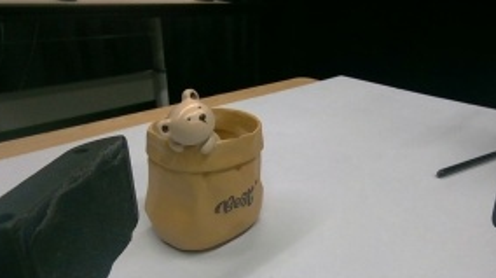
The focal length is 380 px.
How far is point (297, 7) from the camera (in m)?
1.464
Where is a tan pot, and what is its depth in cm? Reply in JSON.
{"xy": [205, 180], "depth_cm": 23.7}
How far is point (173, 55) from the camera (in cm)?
233.4
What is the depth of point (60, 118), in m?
1.661
